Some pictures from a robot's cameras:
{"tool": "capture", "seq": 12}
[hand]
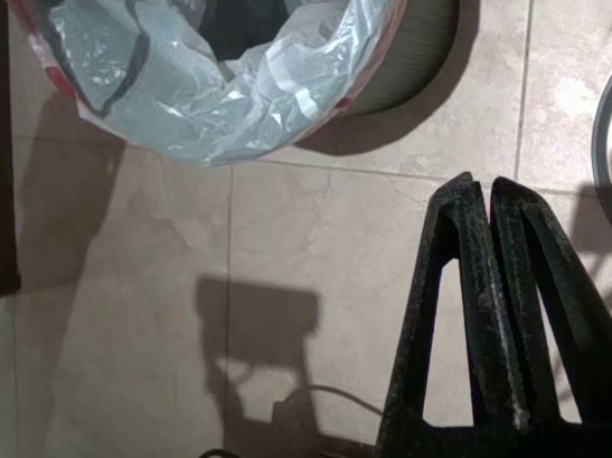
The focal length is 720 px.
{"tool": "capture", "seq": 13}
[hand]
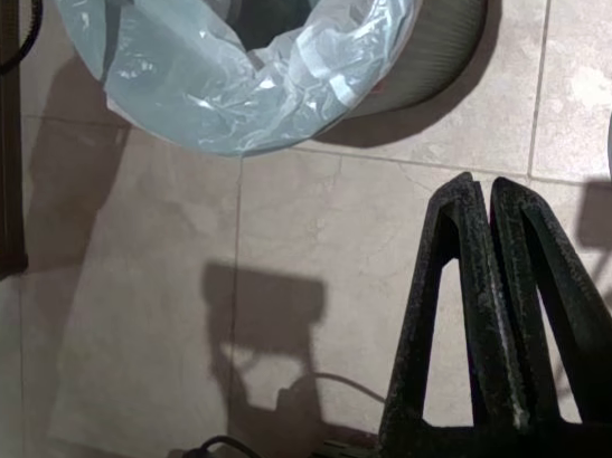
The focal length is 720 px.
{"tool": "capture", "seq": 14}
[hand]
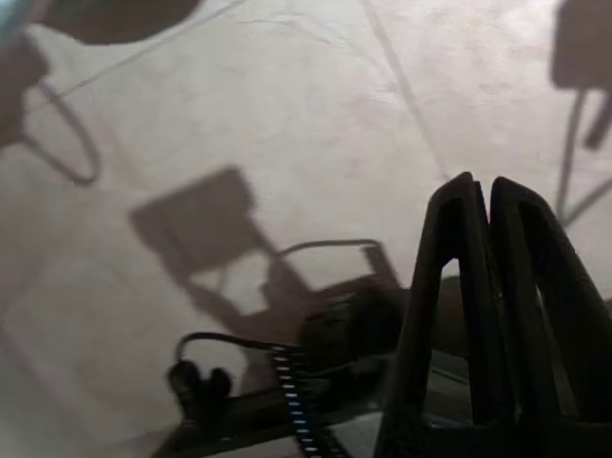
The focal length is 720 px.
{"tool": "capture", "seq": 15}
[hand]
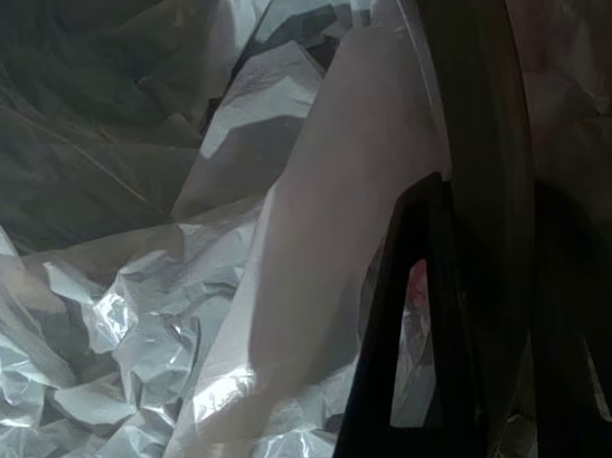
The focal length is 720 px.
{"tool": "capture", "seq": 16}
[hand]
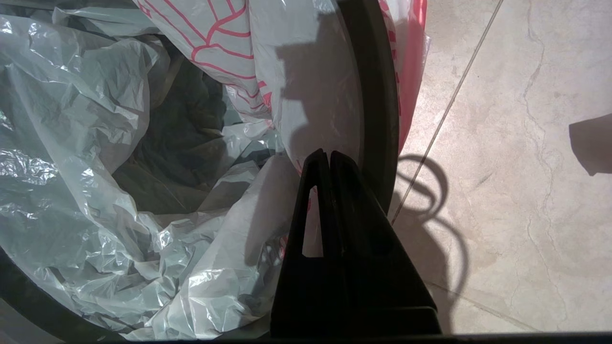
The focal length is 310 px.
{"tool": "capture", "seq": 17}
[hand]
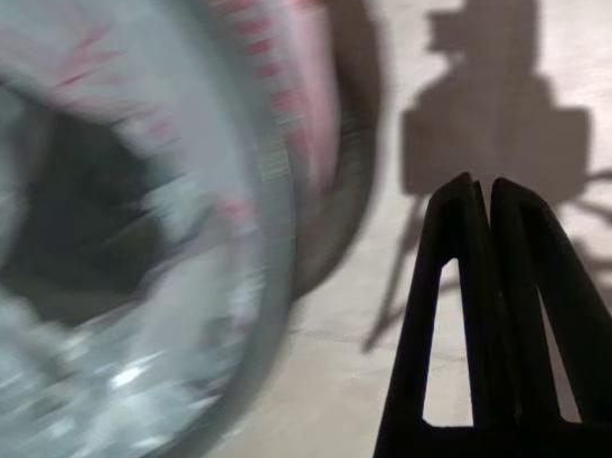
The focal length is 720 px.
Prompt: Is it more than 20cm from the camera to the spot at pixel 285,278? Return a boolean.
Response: true

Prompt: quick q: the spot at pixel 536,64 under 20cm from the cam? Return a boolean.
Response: false

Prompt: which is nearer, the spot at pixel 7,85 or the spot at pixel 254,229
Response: the spot at pixel 254,229

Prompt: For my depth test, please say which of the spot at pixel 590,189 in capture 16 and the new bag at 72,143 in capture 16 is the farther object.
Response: the spot at pixel 590,189 in capture 16

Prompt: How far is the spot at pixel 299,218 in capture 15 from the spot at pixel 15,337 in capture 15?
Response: about 7.1cm

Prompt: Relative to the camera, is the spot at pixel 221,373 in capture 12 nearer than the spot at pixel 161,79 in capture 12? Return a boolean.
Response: false

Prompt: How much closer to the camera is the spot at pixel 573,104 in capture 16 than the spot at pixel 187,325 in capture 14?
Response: 53.7cm

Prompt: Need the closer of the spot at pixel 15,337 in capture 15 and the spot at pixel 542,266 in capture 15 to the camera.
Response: the spot at pixel 542,266 in capture 15

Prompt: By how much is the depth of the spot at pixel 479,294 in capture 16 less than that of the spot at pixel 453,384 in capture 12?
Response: 32.7cm

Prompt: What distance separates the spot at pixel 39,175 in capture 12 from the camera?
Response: about 91.9cm

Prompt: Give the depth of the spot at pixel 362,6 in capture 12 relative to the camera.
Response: about 40.7cm

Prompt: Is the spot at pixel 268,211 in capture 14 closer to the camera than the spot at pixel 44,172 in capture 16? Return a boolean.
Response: false

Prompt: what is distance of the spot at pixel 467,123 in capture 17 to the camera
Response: about 49.1cm

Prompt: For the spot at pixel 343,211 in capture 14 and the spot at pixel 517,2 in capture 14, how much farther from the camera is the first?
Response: about 14.4cm

